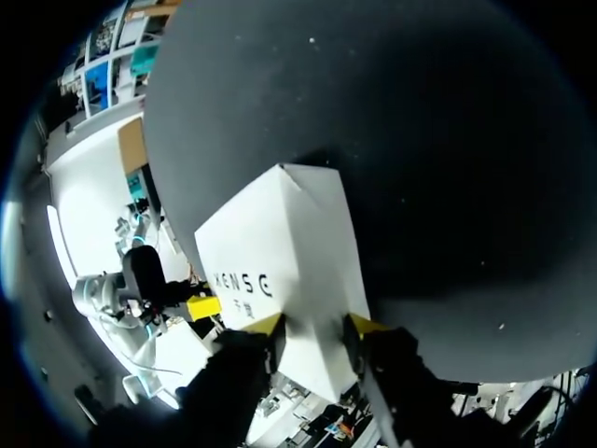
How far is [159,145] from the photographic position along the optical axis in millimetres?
329

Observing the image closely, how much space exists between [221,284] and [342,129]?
172 millimetres

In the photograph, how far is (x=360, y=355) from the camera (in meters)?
0.075

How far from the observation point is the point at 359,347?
3.07 inches

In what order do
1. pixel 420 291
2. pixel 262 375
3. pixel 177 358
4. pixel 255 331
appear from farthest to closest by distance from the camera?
pixel 177 358, pixel 420 291, pixel 255 331, pixel 262 375

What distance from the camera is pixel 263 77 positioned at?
9.8 cm

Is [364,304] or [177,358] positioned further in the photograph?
[177,358]

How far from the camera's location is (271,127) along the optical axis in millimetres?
118

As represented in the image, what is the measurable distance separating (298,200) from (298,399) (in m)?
4.260

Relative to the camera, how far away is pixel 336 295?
10.0 centimetres

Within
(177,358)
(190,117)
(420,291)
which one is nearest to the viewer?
(420,291)

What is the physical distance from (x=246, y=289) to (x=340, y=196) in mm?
91

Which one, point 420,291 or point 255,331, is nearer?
point 255,331

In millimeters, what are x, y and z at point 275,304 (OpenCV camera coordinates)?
(-21, 38, 110)

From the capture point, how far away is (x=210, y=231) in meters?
0.166

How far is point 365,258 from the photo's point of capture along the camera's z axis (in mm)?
124

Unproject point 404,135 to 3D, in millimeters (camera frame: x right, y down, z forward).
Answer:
(43, -48, 74)

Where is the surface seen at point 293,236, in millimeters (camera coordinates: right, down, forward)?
(-8, -1, 86)

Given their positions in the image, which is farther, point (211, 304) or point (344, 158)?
point (211, 304)

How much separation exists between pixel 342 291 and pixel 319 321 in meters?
0.021

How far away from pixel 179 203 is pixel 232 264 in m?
0.351

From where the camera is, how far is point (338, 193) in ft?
0.346

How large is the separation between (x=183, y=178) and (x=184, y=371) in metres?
3.565
